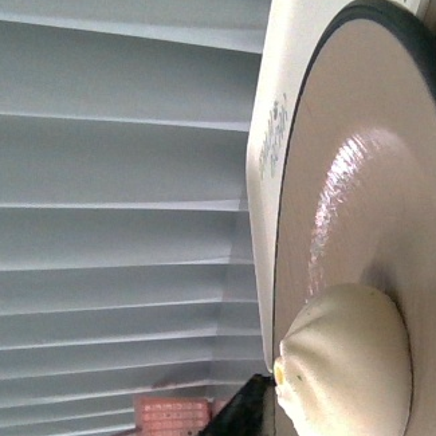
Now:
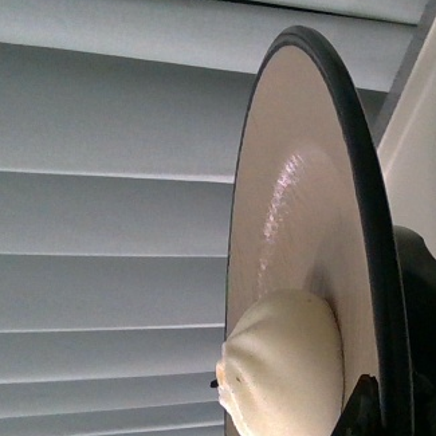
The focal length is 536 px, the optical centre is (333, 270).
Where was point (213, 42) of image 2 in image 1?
out of view
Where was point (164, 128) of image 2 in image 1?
out of view
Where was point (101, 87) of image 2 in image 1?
out of view
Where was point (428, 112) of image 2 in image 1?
out of view
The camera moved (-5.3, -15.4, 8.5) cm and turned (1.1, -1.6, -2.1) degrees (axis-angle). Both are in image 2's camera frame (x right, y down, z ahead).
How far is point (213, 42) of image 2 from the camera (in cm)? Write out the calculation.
Same point in image 1: out of view, so can't triangulate
Depth by eye: about 31.2 cm
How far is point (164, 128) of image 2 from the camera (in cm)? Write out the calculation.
Same point in image 1: out of view, so can't triangulate
Depth by eye: about 37.9 cm
